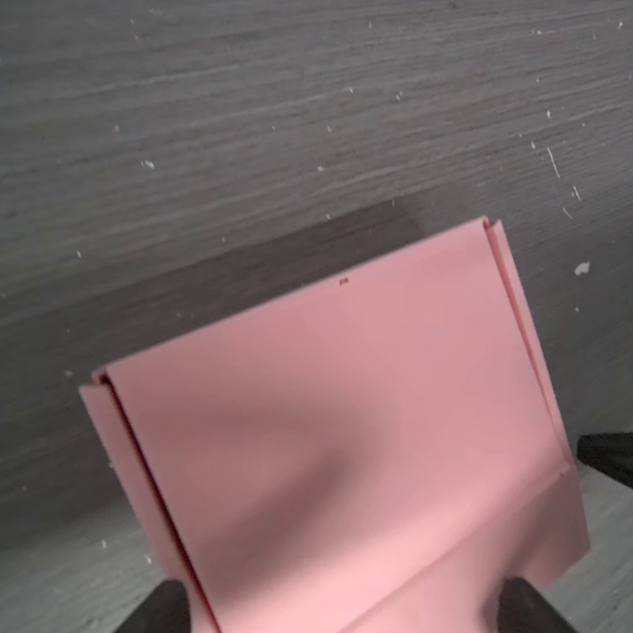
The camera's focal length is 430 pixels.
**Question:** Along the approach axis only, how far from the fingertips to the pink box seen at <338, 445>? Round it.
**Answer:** 0.04 m.

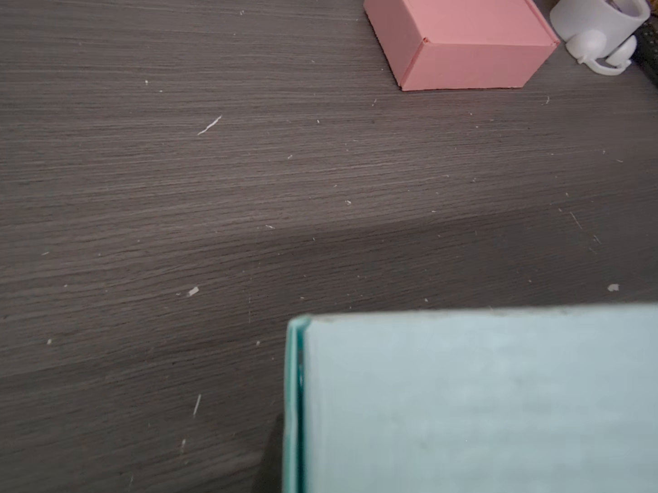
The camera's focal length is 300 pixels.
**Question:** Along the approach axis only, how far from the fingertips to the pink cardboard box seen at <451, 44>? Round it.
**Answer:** 0.23 m.

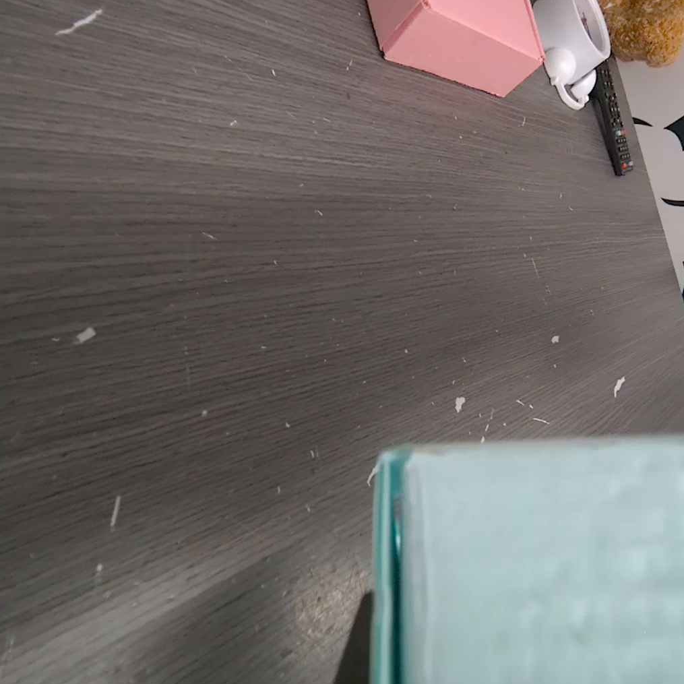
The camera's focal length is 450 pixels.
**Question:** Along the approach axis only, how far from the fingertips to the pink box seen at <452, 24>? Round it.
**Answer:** 0.28 m.

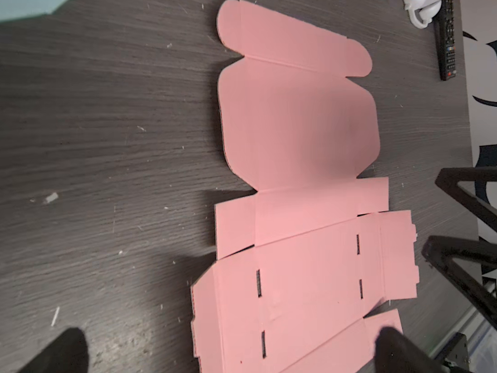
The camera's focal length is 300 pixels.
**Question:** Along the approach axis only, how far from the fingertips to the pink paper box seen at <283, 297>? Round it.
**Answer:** 0.12 m.

